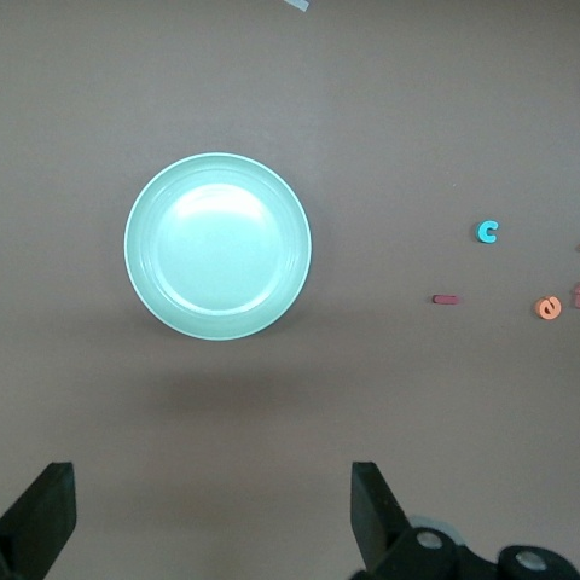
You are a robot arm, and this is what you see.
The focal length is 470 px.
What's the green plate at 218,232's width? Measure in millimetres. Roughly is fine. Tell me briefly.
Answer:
198 mm, roughly.
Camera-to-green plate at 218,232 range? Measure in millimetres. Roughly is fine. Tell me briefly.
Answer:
513 mm or so.
